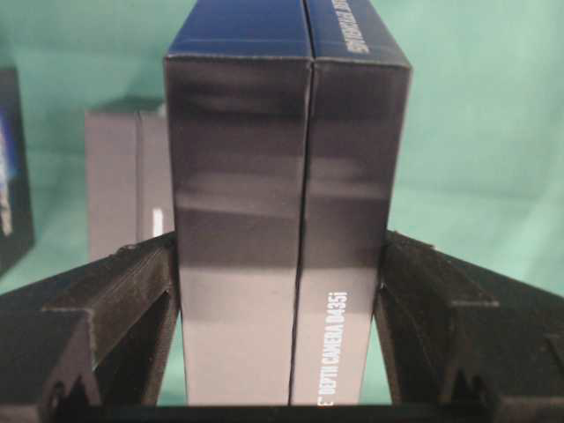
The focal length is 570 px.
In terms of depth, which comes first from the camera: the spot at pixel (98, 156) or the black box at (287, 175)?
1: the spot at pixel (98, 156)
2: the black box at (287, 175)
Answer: 2
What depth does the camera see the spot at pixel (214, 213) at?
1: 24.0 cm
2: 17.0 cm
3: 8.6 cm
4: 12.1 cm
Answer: 4
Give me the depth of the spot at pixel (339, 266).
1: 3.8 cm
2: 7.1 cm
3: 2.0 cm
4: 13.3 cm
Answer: 4
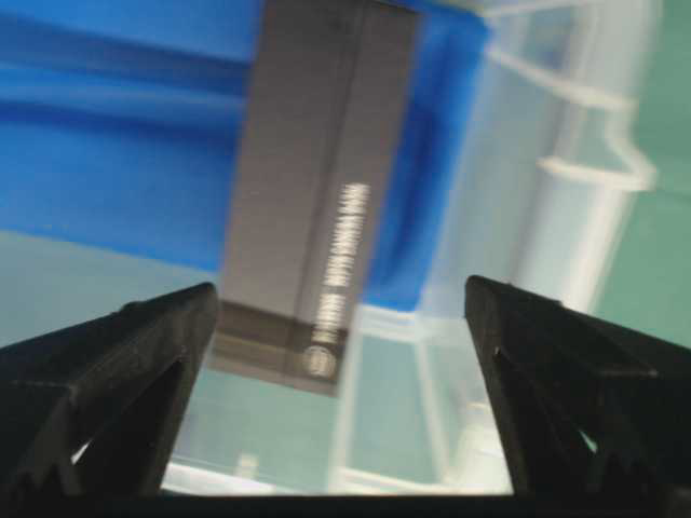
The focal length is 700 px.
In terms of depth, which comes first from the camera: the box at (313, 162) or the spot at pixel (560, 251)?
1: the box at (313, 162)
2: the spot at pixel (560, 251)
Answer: 2
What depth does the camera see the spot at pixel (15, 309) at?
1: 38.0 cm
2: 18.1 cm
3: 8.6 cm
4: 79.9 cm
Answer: 1
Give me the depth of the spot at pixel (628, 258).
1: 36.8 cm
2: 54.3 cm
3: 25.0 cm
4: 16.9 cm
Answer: 1
